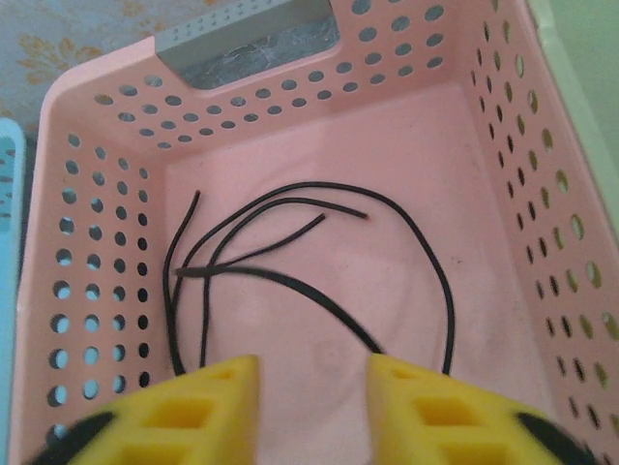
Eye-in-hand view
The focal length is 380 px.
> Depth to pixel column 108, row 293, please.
Maybe 19.1 cm.
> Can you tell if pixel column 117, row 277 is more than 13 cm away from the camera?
yep
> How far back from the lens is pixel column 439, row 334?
That's 18.0 cm.
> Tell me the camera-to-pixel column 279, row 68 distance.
About 18.7 cm from the camera.
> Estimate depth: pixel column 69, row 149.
Close to 18.4 cm.
